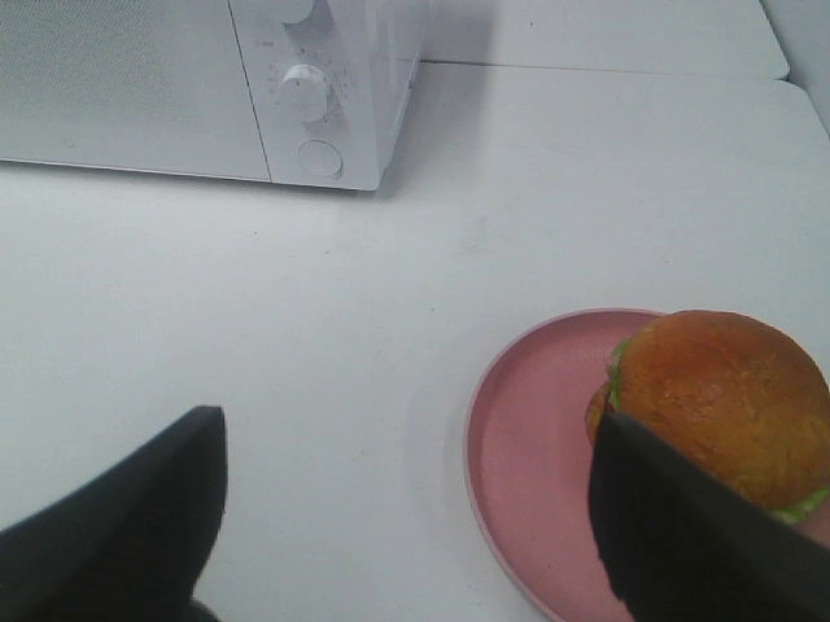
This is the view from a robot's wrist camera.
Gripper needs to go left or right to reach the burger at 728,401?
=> right
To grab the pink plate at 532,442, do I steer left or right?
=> right
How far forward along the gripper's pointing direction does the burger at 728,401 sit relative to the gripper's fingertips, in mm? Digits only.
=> 157
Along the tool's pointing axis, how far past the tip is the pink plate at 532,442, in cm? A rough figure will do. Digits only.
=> 23
